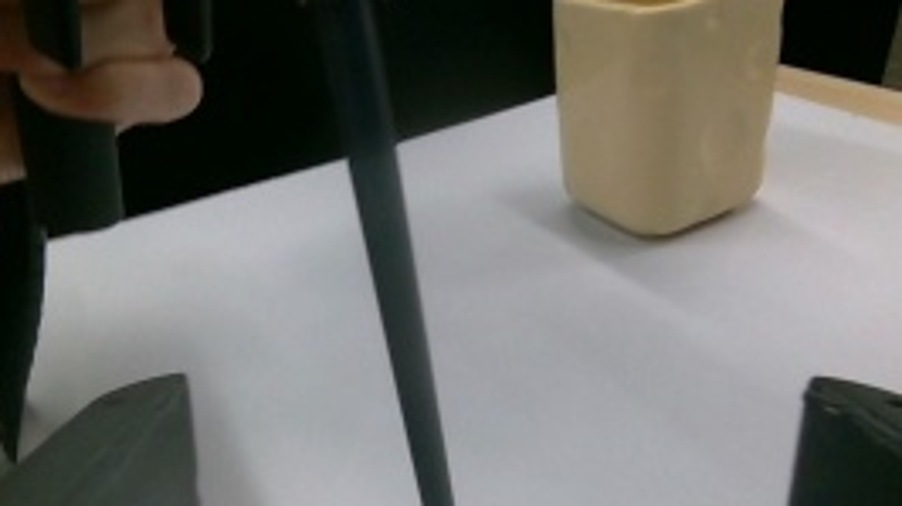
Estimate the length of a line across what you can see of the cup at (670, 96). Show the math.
True size ≈ 9.9 cm
Endpoints: (557, 96), (771, 96)
Size in the image = 771 - 557 = 214 px
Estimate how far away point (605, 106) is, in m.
0.34
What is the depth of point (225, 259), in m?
0.44
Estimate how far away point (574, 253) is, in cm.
37.2
